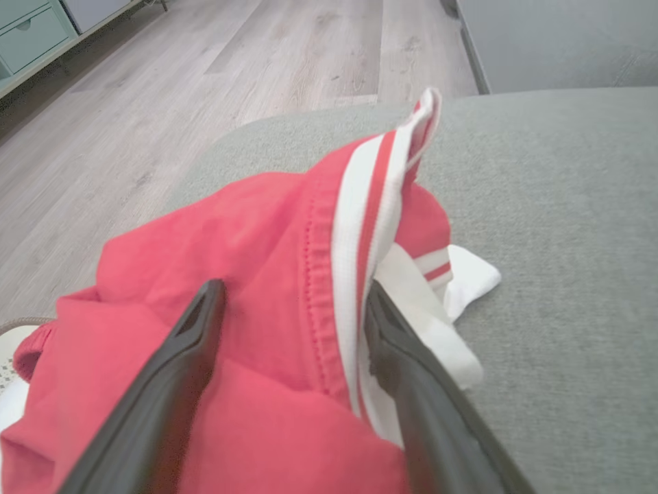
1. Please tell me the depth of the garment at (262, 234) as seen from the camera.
10.3 cm.
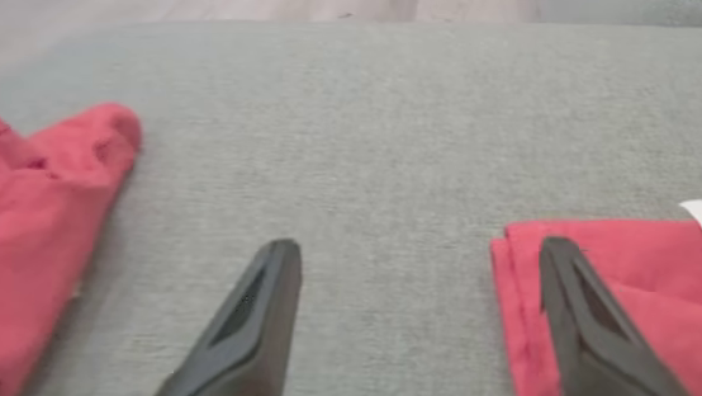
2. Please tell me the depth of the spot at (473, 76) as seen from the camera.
29.3 cm.
